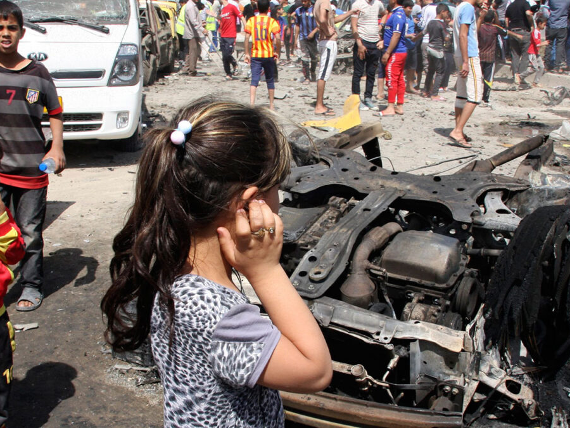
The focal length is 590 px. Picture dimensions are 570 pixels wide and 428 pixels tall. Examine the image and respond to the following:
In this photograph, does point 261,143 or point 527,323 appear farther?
point 527,323

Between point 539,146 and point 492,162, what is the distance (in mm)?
505

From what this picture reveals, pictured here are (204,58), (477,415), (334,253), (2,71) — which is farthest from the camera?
(204,58)

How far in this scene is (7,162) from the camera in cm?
418

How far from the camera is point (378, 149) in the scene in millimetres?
5746

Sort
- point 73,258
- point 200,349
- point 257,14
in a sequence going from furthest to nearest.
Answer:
point 257,14
point 73,258
point 200,349

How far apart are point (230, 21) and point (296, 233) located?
13.1 m

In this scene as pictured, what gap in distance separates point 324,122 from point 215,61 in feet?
37.3

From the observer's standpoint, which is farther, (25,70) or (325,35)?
(325,35)

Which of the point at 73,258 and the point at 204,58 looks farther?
the point at 204,58

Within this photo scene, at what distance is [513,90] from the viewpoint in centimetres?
1501

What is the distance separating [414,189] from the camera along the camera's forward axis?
4159mm

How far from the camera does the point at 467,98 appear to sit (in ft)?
28.8

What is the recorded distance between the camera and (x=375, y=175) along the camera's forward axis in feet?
14.3

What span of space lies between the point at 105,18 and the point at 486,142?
20.2 feet

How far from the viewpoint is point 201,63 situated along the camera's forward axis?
64.3ft

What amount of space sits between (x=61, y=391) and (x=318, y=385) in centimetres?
266

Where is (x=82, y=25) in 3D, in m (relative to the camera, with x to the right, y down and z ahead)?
(-2.57, -2.38, 7.51)

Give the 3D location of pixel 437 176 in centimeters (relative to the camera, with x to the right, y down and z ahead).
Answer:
(112, -27, 430)

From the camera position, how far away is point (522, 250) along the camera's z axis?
302 centimetres

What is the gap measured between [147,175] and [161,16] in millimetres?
15444

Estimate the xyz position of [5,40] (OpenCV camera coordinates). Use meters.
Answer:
(-1.94, -1.20, 4.11)

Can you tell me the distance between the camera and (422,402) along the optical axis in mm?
2837
